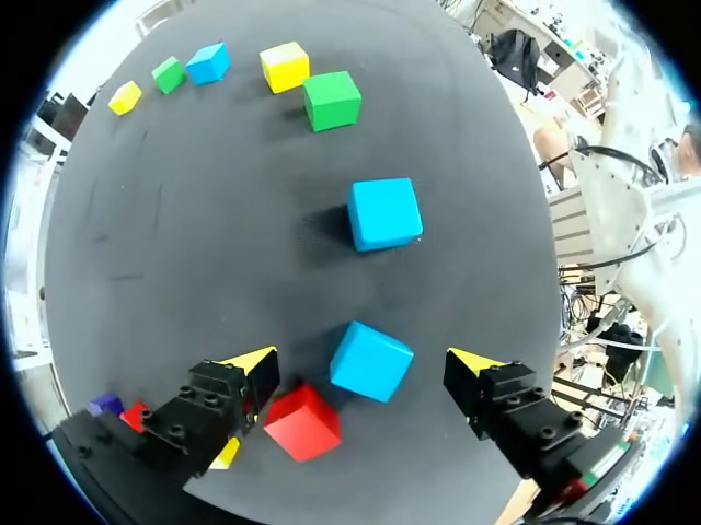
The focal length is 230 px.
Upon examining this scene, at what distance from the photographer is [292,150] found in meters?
0.132

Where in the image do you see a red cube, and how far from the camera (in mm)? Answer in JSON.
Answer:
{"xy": [303, 421], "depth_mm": 92}

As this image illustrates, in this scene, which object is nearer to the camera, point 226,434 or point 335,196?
point 226,434

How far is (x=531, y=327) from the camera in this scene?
14.8 centimetres

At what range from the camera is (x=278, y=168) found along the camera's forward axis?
5.12 inches

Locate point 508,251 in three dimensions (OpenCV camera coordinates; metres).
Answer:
(0.112, -0.012, 0.149)

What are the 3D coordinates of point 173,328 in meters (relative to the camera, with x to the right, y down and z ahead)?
(-0.125, 0.041, 0.112)

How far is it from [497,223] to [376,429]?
0.169 metres

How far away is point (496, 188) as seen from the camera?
152mm

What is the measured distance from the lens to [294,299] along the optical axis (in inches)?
4.95

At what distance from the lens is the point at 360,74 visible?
5.73 inches

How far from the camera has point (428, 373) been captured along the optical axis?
0.436 feet

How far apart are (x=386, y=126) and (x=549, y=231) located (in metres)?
0.171

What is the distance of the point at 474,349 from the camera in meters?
0.139

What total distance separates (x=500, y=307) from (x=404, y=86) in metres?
0.194

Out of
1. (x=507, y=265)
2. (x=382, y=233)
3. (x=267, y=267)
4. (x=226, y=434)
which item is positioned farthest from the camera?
(x=507, y=265)

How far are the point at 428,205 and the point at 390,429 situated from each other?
0.152 m
